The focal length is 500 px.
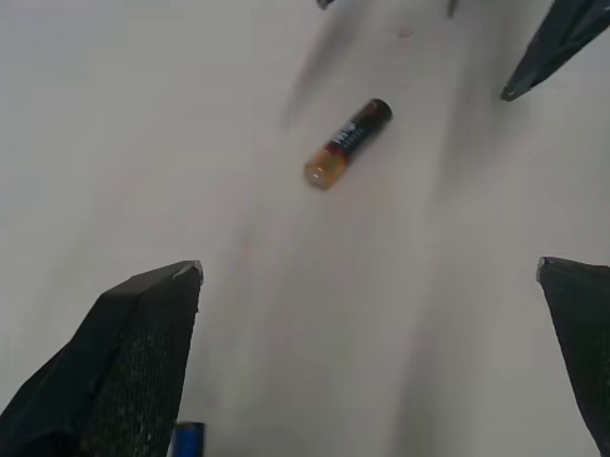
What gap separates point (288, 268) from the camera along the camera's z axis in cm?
19.2

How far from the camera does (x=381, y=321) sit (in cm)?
18.2

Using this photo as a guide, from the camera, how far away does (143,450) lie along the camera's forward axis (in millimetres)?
73

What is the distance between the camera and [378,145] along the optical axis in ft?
0.73

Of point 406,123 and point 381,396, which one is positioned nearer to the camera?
point 381,396

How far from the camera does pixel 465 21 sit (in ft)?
0.84

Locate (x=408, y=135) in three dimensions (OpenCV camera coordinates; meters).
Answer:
(0.048, -0.042, 0.224)

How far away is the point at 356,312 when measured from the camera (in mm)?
184

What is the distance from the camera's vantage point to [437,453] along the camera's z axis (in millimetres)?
159

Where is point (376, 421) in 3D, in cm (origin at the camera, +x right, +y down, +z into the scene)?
(2.4, 6.5, 16.5)

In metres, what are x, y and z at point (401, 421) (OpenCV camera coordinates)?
(0.033, 0.065, 0.165)

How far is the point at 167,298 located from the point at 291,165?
13.7 cm

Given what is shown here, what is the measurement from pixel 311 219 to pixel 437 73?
105 mm

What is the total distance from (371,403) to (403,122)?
0.13 m

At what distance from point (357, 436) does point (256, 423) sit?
0.111 feet

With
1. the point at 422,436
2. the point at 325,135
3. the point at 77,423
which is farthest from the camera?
the point at 325,135

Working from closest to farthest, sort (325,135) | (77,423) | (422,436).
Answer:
(77,423), (422,436), (325,135)

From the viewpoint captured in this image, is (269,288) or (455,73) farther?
(455,73)

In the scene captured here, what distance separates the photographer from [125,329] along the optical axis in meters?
0.07

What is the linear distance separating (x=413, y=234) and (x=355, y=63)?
0.324 feet

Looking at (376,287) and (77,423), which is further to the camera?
(376,287)

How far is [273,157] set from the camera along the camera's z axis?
0.717 ft

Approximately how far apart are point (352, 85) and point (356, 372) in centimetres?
13.7
